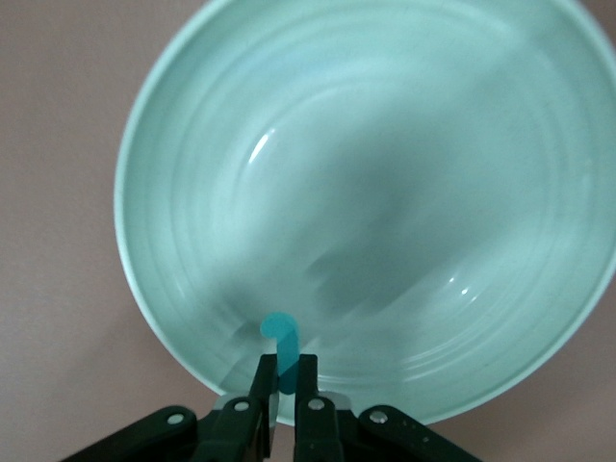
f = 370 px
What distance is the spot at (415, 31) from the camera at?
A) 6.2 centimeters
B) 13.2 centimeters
B) 13.2 centimeters
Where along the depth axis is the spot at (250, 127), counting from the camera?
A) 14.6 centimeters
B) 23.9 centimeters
A) 14.6 centimeters
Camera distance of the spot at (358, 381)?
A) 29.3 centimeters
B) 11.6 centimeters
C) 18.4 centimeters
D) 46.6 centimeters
C) 18.4 centimeters
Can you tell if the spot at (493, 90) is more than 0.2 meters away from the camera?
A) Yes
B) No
B) No
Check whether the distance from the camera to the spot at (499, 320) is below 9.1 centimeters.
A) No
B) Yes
A) No
